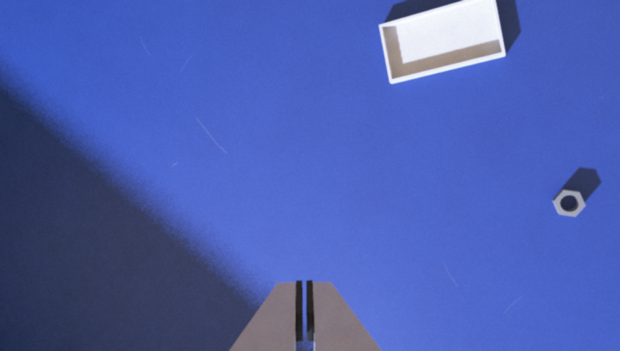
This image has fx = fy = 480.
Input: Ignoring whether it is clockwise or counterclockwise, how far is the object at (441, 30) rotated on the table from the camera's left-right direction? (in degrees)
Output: 11°.
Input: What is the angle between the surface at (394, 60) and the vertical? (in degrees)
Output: 89°.
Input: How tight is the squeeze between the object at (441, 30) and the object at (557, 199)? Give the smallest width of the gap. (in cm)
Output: 11cm.
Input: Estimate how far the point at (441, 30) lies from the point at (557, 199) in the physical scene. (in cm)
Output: 16cm.
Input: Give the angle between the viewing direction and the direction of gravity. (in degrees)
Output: 20°.
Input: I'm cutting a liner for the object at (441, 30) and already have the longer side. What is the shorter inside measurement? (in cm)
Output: 5cm.
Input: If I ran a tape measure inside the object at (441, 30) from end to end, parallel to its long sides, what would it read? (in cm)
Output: 9cm.
